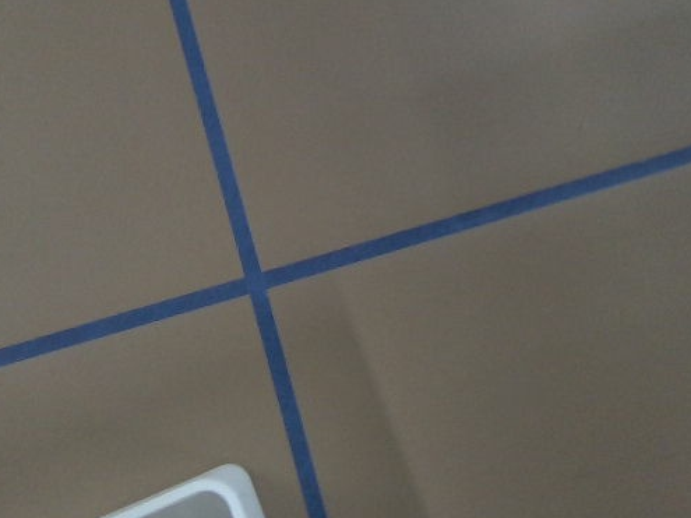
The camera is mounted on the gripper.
1. How far is the spot at (253,147) from where the picture was taken? Use inches. Number only.
14.7
2. What's the range from the camera to the box at (238,500)? Use inches. Number only.
13.2
3. How far off is the spot at (475,413) from whoever took this picture? Use inches. Number only.
14.1
4. The spot at (473,97) closer than 36 inches to the lens? True or false?
True
5. Estimate the distance from the camera to the spot at (662,32). Use inches. Number only.
15.5
6. Can you tell how far the spot at (535,478) is from the camera? Use inches. Number only.
14.0
7. Say the depth of the spot at (338,53). Use inches. Number only.
15.1
8. In this picture, how far from the camera is the spot at (549,247)? Use inches. Number only.
14.7
